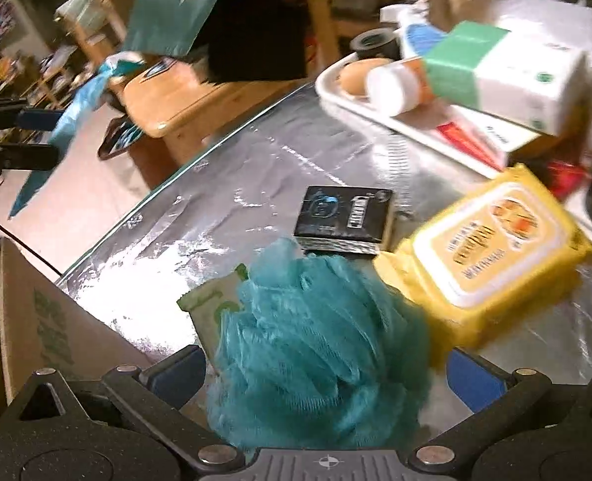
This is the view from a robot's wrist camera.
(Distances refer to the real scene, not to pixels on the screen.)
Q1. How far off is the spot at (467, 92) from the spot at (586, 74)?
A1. 11.3cm

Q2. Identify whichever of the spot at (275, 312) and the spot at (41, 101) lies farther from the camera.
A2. the spot at (41, 101)

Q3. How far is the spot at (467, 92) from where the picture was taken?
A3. 27.7cm

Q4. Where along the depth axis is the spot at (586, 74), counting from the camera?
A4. 21.8cm

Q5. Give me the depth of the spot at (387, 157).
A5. 34.2cm

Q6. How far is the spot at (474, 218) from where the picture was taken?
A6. 22.1cm

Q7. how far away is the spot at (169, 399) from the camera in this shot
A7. 9.4cm

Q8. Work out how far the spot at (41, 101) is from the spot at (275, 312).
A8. 343.4cm

